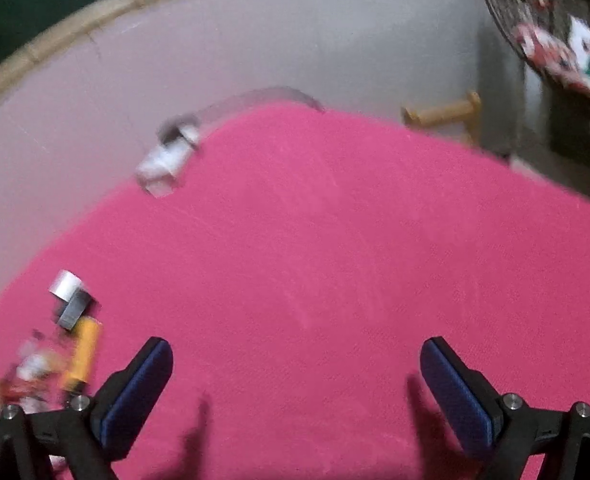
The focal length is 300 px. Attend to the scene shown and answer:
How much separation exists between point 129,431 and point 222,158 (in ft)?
1.28

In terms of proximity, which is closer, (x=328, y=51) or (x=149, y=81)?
(x=149, y=81)

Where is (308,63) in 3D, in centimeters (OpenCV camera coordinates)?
(2.7, -36.0, 52.4)

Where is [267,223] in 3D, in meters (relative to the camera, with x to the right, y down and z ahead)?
(-0.025, -0.015, 0.269)

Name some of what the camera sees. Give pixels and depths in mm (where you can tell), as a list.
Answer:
- lighter [83, 350]: 189 mm
- white power strip [165, 158]: 389 mm
- round wicker chair [504, 17]

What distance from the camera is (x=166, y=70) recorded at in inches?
15.21

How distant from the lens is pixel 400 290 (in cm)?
18.8

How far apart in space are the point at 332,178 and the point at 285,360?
0.620 ft

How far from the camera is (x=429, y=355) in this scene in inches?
3.86

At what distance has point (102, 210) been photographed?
1.354 feet

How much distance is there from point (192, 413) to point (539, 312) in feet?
0.78

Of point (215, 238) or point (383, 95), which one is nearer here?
point (215, 238)

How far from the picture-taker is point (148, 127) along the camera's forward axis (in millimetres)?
412

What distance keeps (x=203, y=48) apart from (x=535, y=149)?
1679 mm

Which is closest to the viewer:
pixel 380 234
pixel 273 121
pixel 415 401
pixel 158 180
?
pixel 415 401

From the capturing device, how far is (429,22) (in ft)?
2.14

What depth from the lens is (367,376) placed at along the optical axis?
151mm

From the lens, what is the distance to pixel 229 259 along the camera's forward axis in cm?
24.7
